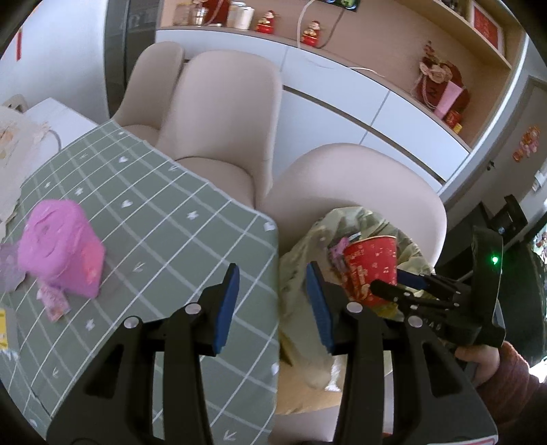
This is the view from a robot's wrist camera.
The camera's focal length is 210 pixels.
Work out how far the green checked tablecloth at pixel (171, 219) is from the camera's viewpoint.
0.257 meters

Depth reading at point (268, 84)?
0.627 meters

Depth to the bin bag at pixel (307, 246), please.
0.242 meters

